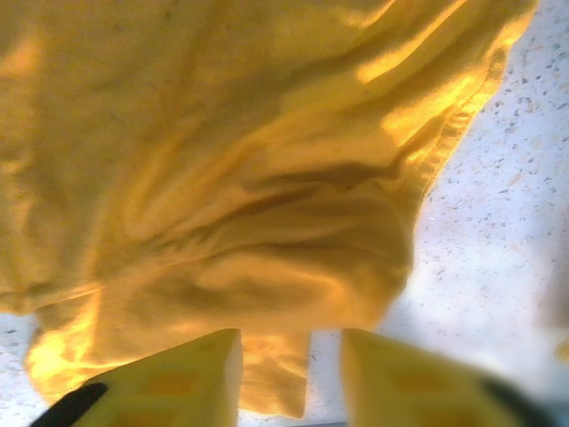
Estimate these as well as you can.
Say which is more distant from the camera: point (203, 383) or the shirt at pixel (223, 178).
The shirt at pixel (223, 178).

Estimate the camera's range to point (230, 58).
145 mm.

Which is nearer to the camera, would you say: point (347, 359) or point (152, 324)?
Point (347, 359).

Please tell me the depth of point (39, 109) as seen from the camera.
151 mm.

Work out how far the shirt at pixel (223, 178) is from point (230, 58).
52 mm.

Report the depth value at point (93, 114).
152 mm.

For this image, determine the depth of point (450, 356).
208 mm.

